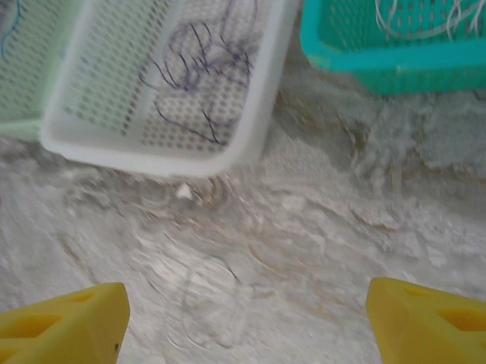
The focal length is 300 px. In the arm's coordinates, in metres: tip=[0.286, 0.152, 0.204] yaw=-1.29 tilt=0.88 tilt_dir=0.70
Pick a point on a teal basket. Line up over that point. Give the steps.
Teal basket: pixel (343, 39)
Spot straight below the gripper: (342, 287)
Gap right in the image ~ 0.035 m
Gap up in the image ~ 0.190 m
Image right, in the arm's axes = (cos(yaw), sin(yaw)) = (cos(-1.29), sin(-1.29)) = (0.277, -0.961)
Image up, in the arm's axes = (-sin(yaw), cos(yaw)) = (0.961, 0.277)
Move = gap right * image right + gap up * image up = 0.035 * (0.277, -0.961) + 0.190 * (0.961, 0.277) = (0.192, 0.019) m
Goal = tip + move = (0.286, 0.152) + (0.192, 0.019) = (0.478, 0.171) m
Length of the move = sqrt(0.192**2 + 0.019**2) = 0.193 m
Lined up already (within 0.02 m)? 0.193 >= 0.02, so no
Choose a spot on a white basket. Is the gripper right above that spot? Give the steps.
White basket: pixel (103, 120)
Spot straight below the gripper: (342, 287)
Gap right in the image ~ -0.254 m
Gap up in the image ~ 0.200 m
Image right, in the arm's axes = (cos(yaw), sin(yaw)) = (cos(-1.29), sin(-1.29)) = (0.277, -0.961)
Image up, in the arm's axes = (-sin(yaw), cos(yaw)) = (0.961, 0.277)
Move = gap right * image right + gap up * image up = -0.254 * (0.277, -0.961) + 0.200 * (0.961, 0.277) = (0.122, 0.299) m
Goal = tip + move = (0.286, 0.152) + (0.122, 0.299) = (0.408, 0.451) m
Length of the move = sqrt(0.122**2 + 0.299**2) = 0.323 m
Lined up (within 0.02 m)? 0.323 >= 0.02, so no
